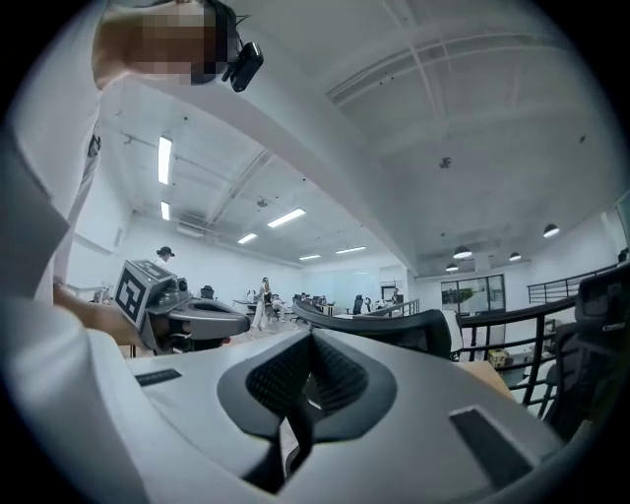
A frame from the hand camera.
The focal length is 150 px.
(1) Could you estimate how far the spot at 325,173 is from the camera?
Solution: About 113.9 centimeters from the camera.
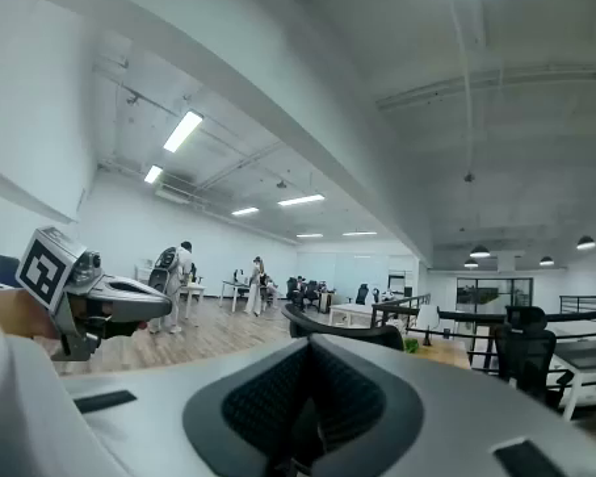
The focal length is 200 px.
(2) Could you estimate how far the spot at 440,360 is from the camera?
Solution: About 106.3 centimeters from the camera.
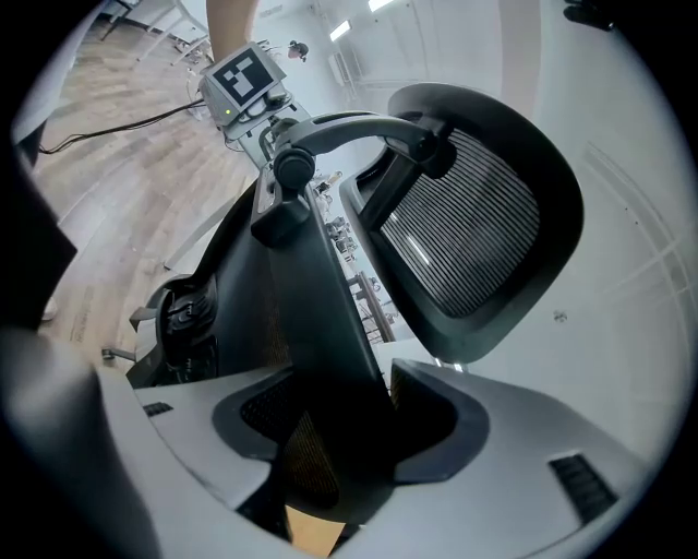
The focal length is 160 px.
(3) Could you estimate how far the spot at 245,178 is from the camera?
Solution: About 211.9 centimeters from the camera.
